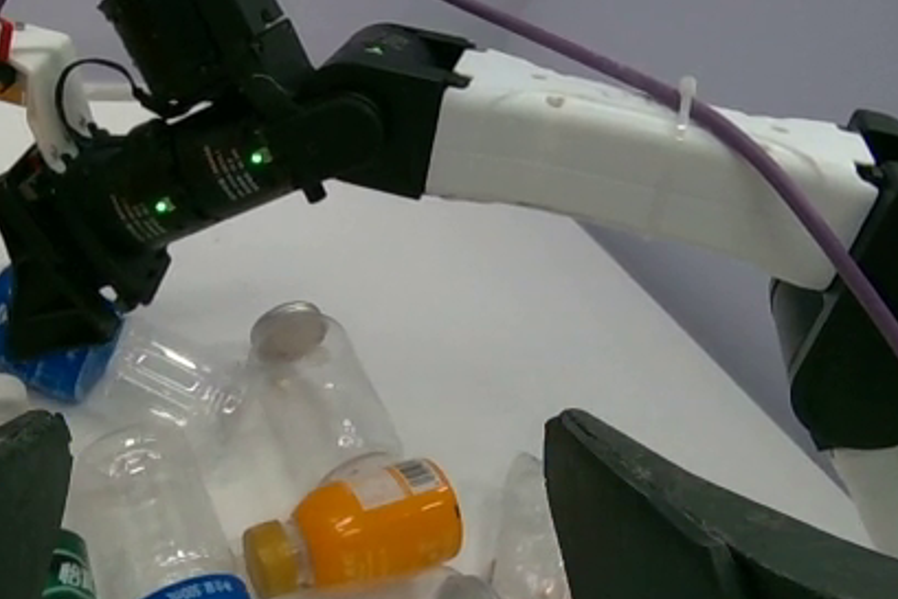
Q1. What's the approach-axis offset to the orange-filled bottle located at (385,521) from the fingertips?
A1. 13 centimeters ahead.

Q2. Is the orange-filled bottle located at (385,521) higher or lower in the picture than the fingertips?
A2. In the picture, the orange-filled bottle located at (385,521) appears lower than the fingertips.

